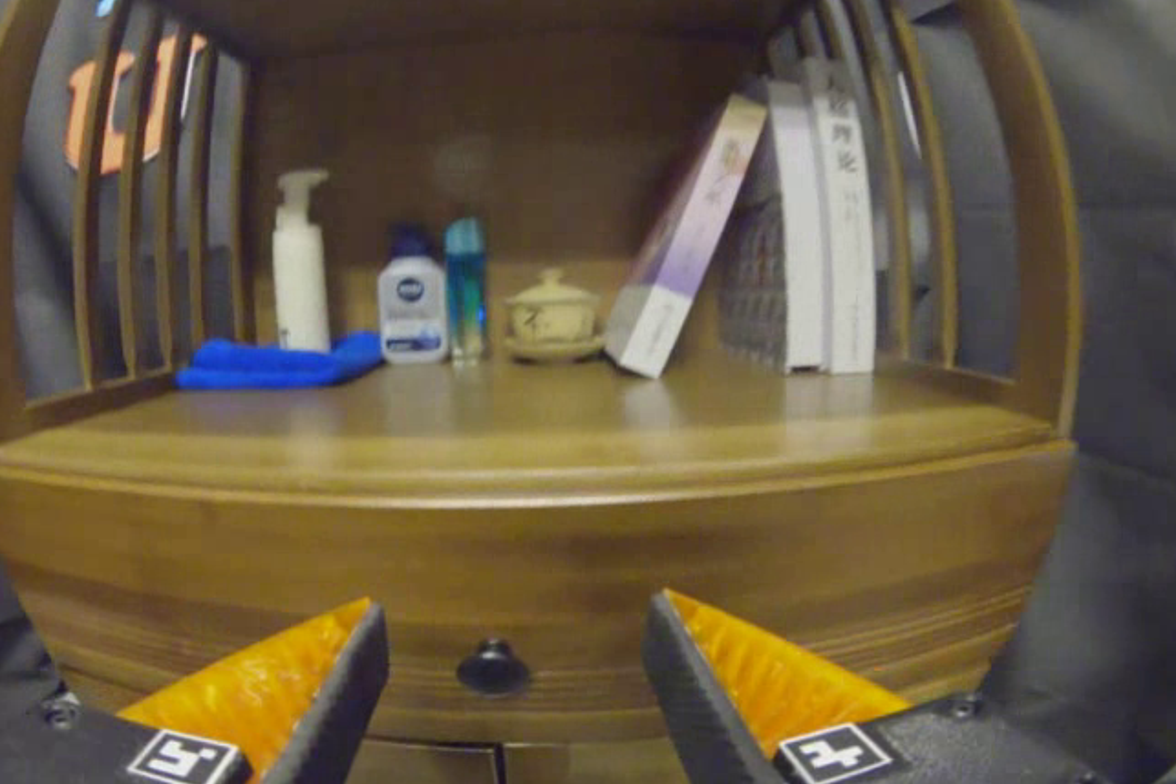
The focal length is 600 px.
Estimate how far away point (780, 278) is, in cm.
39.6
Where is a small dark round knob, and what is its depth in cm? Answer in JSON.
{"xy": [494, 667], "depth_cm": 20.1}
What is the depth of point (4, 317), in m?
0.243
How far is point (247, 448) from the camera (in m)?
0.256
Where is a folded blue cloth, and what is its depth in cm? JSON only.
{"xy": [277, 364], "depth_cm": 42.8}
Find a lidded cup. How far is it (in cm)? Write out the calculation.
Pixel: (551, 311)
Endpoints: (505, 316), (597, 316)
Span in pixels = 597 - 505 = 92 px
Actual span ≈ 7.5 cm
Depth = focal length · actual span / span in pixels = 600 · 7.5 / 92 = 48.9 cm
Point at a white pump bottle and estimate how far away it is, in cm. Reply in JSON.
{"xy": [302, 264], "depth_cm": 48.7}
